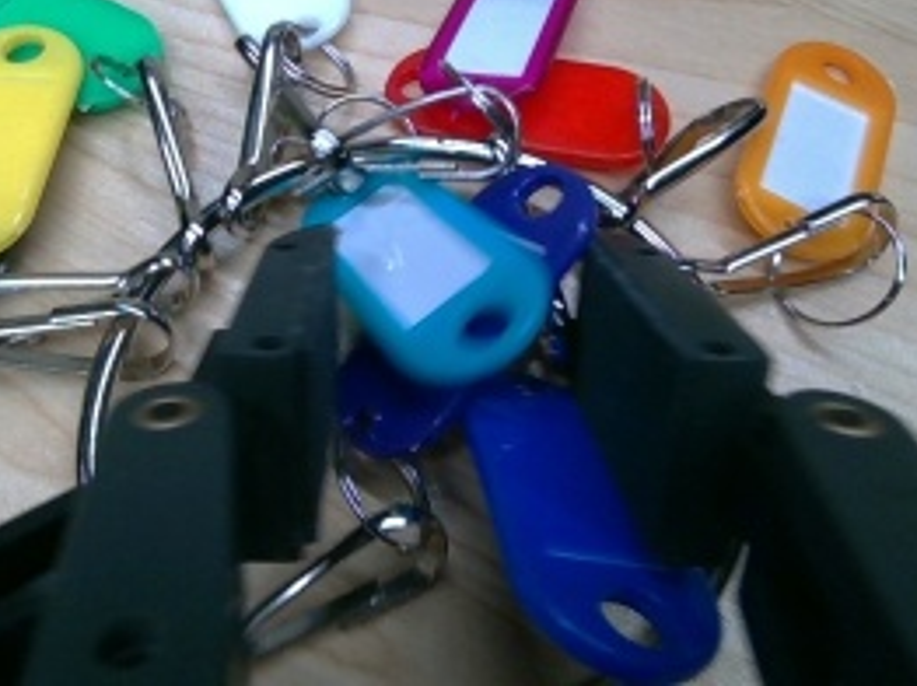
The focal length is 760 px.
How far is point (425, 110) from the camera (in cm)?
12.8
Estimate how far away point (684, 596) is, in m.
0.069
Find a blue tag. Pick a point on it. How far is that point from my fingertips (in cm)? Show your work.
Where the fingertips would meet: at (454, 309), depth ~ 11.2 cm
Blue tag: at (442, 285), depth ~ 9.3 cm
Forward = object depth - fingertip depth = 9.3 - 11.2 = -1.9 cm
Right of the fingertips ~ -0.3 cm
Down from the fingertips ~ -0.4 cm
Total distance = sqrt(forward**2 + right**2 + down**2) = sqrt((-1.9)**2 + (-0.3)**2 + (-0.4)**2) = 2.0 cm
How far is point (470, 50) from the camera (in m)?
0.131
